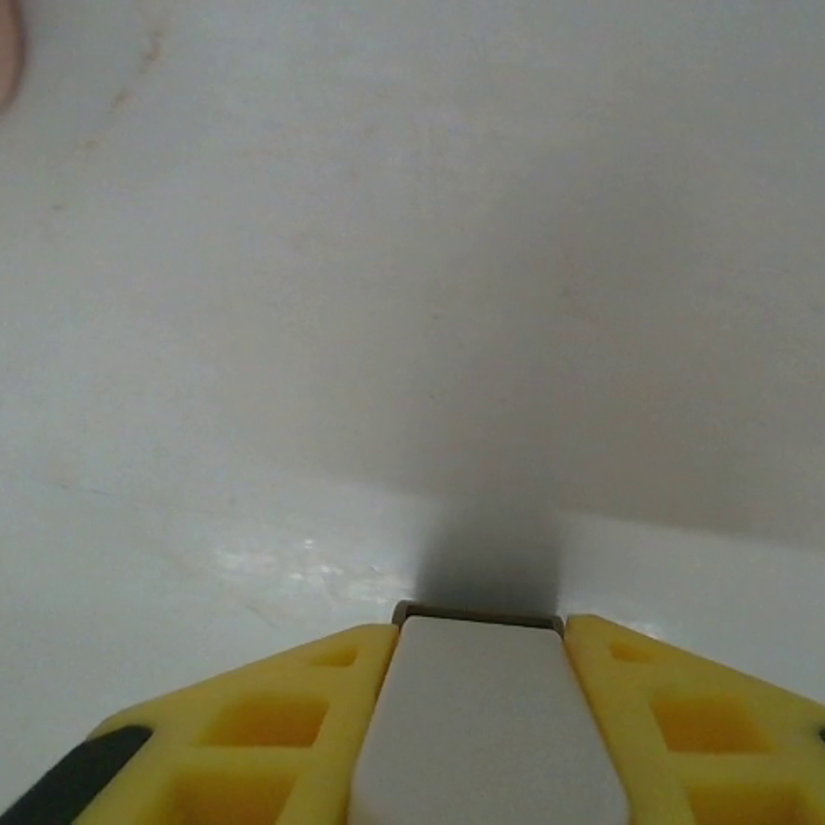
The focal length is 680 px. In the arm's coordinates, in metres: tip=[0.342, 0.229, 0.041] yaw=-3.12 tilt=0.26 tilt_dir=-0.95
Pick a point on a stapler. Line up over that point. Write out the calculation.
Stapler: pixel (478, 722)
Where the gripper would land: (501, 569)
Gap right in the picture ~ 0.004 m
Gap up in the picture ~ 0.012 m, ignoring height (the point only appears below the landing spot because of the viewpoint)
Picture right, in the arm's axes = (cos(yaw), sin(yaw)) = (cos(-3.12), sin(-3.12)) = (-1.000, -0.022)
Picture up, in the arm's axes = (-sin(yaw), cos(yaw)) = (0.022, -1.000)
Move = gap right * picture right + gap up * picture up = 0.004 * (-1.000, -0.022) + 0.012 * (0.022, -1.000) = (-0.004, -0.012) m
Target = tip + move = (0.342, 0.229) + (-0.004, -0.012) = (0.338, 0.217) m
Distance to move = sqrt((-0.004)**2 + (-0.012)**2) = 0.013 m
Lined up before the move (within 0.02 m)? 0.013 < 0.02, so yes
